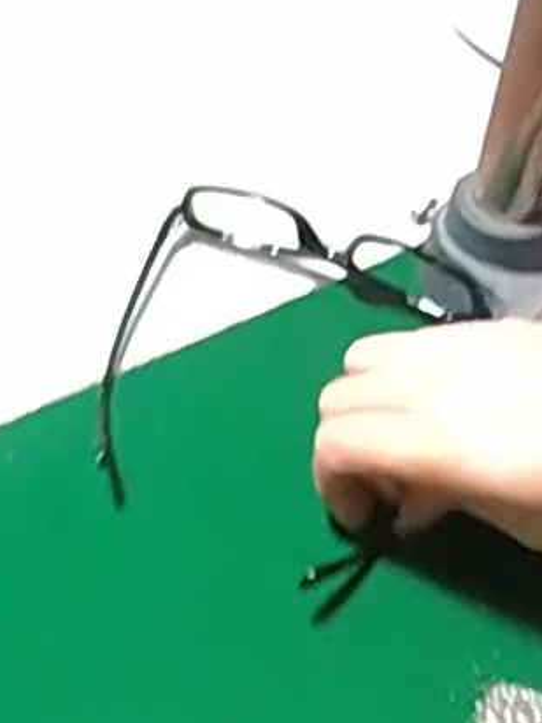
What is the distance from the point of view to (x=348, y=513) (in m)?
0.388

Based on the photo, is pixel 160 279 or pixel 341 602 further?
pixel 160 279

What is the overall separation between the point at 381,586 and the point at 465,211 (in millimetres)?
155

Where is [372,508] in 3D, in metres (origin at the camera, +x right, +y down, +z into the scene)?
(0.035, 0.050, 0.387)

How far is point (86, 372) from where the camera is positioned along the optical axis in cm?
43.2

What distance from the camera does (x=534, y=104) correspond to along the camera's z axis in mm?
396

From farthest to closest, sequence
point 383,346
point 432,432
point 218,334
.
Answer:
point 218,334 > point 383,346 > point 432,432

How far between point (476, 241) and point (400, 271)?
0.035 metres

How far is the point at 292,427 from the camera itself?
0.423 m

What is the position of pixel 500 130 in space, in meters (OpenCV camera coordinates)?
(0.086, -0.087, 0.411)

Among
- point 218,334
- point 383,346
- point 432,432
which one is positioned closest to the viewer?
point 432,432

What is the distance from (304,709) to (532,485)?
9.9 centimetres

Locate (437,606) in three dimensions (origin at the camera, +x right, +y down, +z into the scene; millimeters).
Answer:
(56, 82, 377)

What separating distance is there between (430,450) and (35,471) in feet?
0.480

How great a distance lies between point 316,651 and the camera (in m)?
0.363

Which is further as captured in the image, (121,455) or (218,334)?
(218,334)

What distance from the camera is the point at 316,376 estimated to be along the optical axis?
438mm

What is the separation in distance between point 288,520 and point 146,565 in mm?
53

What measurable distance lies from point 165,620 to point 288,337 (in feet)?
0.442

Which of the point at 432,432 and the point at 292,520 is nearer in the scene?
the point at 432,432

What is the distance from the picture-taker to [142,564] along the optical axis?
0.379 metres

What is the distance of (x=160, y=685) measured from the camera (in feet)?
1.146

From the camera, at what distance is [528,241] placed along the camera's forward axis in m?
0.434
